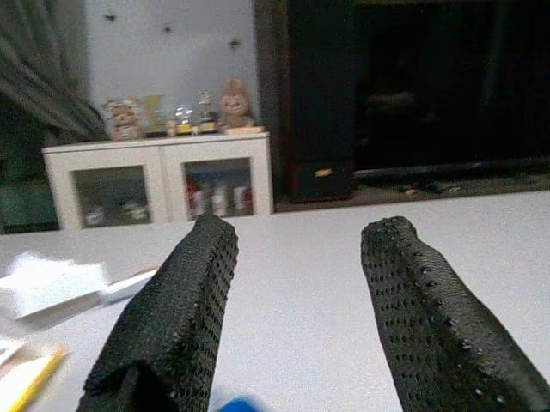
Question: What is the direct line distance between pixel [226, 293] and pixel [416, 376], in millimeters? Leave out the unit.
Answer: 47

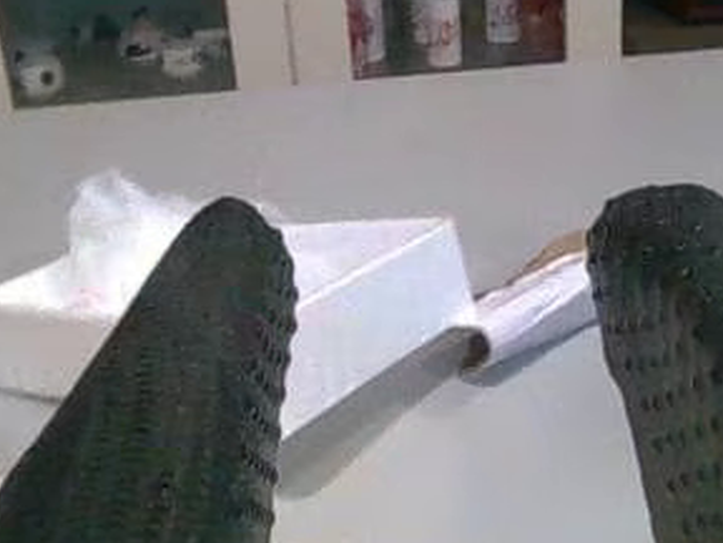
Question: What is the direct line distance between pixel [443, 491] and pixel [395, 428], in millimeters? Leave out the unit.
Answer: 34

